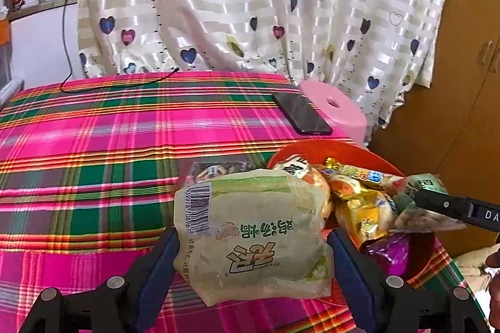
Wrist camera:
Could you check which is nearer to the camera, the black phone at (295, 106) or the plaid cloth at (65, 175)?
The plaid cloth
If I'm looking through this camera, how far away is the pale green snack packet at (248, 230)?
About 103 mm
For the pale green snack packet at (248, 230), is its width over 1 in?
Yes
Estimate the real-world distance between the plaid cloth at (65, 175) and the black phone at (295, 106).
About 443 mm
